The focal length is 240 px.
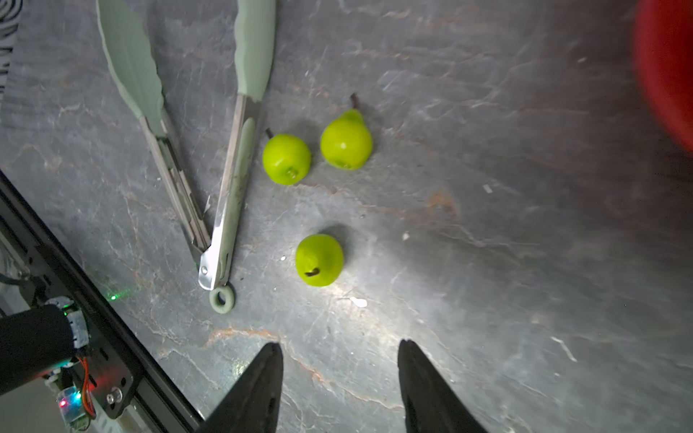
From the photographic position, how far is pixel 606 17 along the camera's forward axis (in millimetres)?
118

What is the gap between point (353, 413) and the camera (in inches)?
6.97

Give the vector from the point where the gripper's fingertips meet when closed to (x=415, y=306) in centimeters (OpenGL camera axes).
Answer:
(4.8, -0.4, -6.2)

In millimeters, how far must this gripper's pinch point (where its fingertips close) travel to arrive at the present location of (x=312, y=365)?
107

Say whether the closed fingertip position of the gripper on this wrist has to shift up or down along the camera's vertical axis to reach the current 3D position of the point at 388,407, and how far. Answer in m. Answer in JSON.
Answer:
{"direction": "down", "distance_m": 0.073}

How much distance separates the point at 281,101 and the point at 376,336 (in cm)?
16.9

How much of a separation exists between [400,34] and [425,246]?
0.12 m

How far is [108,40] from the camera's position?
182mm

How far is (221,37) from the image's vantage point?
19.0 cm

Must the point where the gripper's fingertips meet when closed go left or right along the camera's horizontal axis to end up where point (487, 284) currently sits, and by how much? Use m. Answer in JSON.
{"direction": "right", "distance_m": 0.086}

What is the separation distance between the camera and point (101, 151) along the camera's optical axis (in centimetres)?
24.4

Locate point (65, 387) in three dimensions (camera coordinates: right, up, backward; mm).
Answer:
(-297, -173, -262)

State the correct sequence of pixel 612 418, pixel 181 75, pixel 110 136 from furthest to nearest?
pixel 110 136, pixel 181 75, pixel 612 418

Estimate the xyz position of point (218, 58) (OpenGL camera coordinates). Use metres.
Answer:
(-0.096, 0.116, -0.192)

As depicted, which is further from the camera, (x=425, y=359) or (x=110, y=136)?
(x=110, y=136)

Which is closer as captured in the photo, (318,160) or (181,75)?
(318,160)

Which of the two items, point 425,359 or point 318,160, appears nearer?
point 425,359

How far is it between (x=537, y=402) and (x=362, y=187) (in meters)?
0.16

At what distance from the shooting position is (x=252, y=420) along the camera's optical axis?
0.217 feet

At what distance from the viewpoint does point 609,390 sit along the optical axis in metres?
0.13

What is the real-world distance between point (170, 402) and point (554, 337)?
1.058 feet

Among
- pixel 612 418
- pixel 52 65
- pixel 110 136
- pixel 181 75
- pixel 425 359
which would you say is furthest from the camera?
pixel 52 65

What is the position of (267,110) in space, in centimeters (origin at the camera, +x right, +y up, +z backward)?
(-5.4, 7.3, -18.1)

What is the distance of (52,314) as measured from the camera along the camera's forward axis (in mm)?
240

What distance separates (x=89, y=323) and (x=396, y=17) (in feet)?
1.25

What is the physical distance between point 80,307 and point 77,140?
0.16 meters

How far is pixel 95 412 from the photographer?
25.5cm
